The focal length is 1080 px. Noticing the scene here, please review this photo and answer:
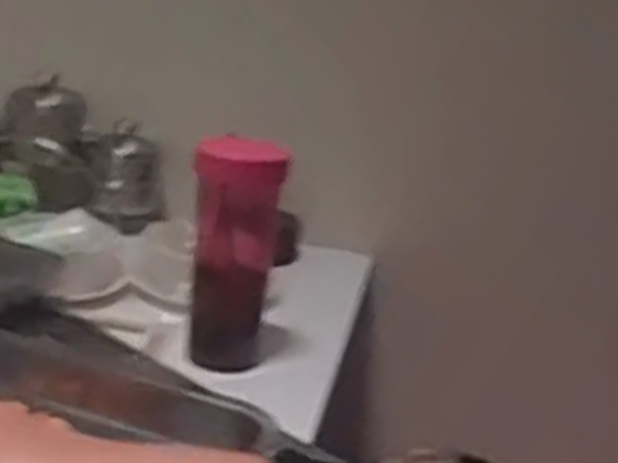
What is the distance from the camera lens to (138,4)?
1.29 m

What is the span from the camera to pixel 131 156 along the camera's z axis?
1158mm

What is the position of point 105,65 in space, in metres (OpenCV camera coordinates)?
(-0.257, -0.210, 1.363)

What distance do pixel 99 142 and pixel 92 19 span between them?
255 millimetres

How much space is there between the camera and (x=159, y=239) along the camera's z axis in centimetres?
103.4

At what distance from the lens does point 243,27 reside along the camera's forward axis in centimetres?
117.9

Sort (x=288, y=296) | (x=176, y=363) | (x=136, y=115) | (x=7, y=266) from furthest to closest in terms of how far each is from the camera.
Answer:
(x=136, y=115), (x=288, y=296), (x=7, y=266), (x=176, y=363)

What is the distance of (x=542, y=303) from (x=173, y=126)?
0.51 m

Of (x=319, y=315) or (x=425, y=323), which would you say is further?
(x=425, y=323)

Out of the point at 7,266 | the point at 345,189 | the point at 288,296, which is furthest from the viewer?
the point at 345,189

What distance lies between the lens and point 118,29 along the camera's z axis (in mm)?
1327

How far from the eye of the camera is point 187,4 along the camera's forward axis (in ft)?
4.08

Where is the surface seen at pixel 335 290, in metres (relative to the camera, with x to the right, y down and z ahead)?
(0.025, 0.058, 1.057)

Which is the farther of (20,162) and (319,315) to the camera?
(20,162)

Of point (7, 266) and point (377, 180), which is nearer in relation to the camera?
point (7, 266)

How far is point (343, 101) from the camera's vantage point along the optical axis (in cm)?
113.2

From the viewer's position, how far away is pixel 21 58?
122.3 centimetres

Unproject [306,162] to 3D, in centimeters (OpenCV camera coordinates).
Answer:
(-0.3, -8.2, 127.9)

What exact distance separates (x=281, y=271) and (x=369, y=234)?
5.64 inches

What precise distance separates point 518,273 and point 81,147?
18.76 inches

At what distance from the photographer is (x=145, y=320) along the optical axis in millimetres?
969

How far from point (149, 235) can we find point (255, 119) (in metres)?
0.28

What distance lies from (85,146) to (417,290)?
420 millimetres
